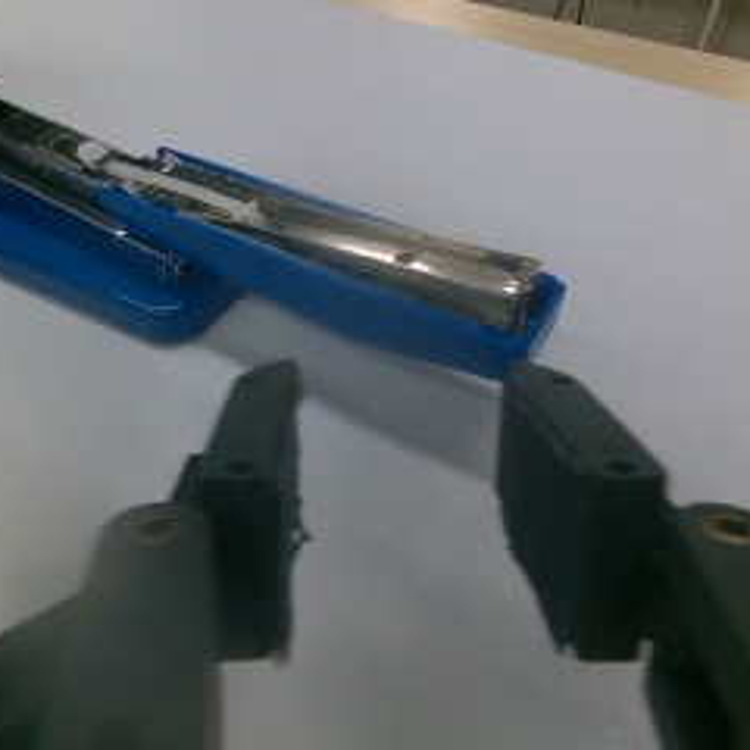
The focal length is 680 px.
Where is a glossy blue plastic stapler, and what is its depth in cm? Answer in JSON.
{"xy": [139, 239], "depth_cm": 17.4}
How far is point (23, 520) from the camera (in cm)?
14.2
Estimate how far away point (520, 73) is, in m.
0.285
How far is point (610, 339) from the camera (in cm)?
17.8
